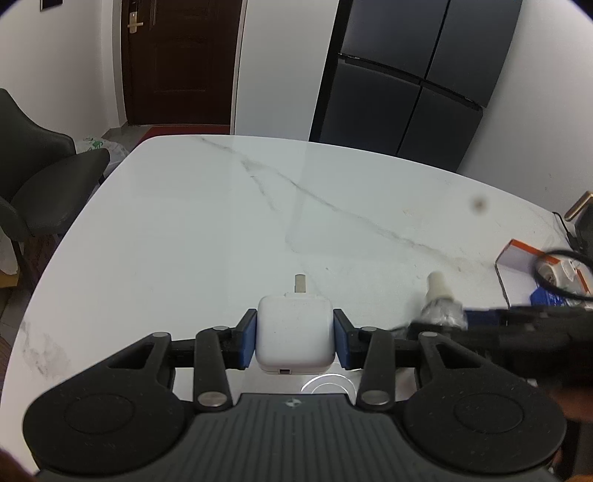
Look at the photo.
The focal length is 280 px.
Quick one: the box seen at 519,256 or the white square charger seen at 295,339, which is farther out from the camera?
The box.

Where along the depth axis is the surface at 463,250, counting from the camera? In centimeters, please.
35.1 cm.

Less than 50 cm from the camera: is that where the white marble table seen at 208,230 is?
Yes.

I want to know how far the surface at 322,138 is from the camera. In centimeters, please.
122.7 cm.

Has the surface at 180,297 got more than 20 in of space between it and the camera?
No.

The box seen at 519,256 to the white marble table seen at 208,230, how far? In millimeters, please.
446 mm.

